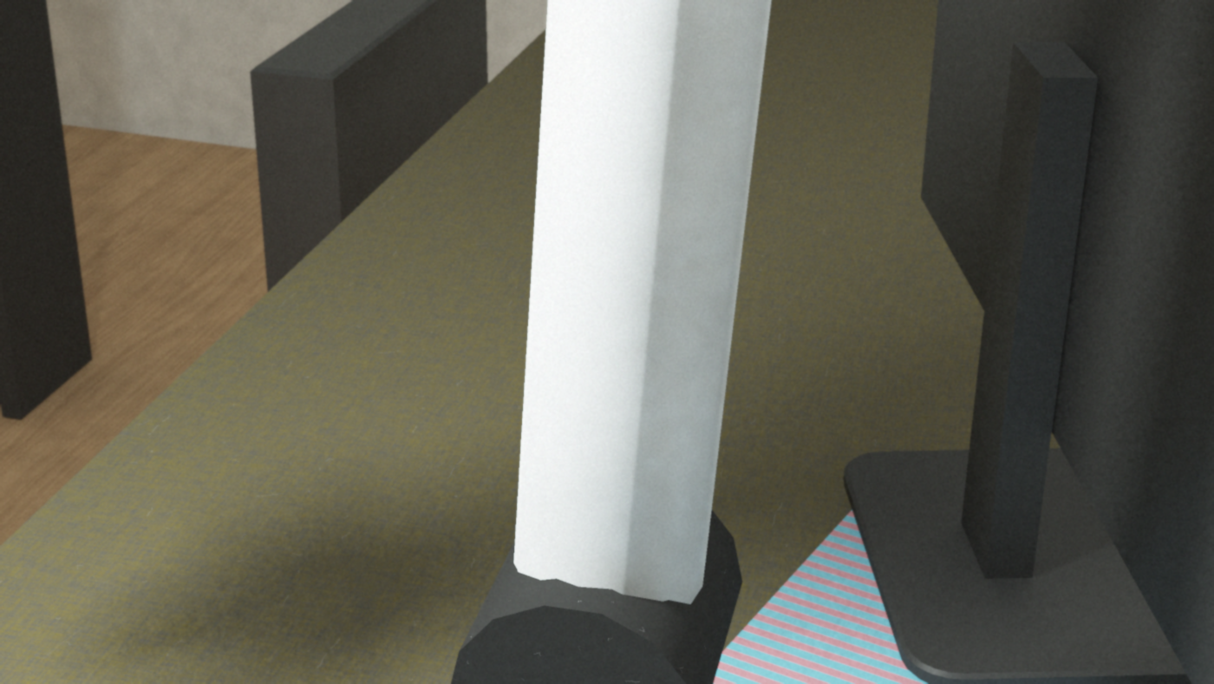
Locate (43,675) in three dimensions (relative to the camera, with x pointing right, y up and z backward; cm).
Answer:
(-27.3, -16.1, -88.8)

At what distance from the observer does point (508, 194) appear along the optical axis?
1464 mm

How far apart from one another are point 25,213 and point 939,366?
6.826 feet

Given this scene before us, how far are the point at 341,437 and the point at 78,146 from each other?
326.2 centimetres

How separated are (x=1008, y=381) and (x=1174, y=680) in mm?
164

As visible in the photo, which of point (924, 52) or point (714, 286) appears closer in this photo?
point (714, 286)

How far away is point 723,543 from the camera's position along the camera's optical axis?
27.97 inches

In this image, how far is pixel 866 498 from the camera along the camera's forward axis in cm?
102.3

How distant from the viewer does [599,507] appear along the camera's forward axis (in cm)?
62.8

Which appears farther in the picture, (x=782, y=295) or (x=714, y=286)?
(x=782, y=295)

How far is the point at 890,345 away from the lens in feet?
4.009

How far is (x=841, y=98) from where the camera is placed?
168.7 centimetres

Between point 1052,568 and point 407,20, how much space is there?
105.2cm

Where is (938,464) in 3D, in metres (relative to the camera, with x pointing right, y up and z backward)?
(0.191, -0.071, -1.057)

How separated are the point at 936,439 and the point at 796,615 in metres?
0.214

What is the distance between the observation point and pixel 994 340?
0.925 m

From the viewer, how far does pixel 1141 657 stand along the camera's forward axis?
89.0 centimetres

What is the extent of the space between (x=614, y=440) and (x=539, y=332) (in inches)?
1.75

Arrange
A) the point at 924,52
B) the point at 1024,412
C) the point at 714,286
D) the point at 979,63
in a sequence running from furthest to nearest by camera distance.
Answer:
the point at 924,52
the point at 979,63
the point at 1024,412
the point at 714,286

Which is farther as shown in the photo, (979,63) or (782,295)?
(782,295)

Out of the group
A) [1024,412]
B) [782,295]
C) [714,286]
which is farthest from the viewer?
[782,295]

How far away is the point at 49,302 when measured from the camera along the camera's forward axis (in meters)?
3.023

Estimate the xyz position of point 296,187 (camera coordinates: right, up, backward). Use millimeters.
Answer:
(-288, 144, -1704)
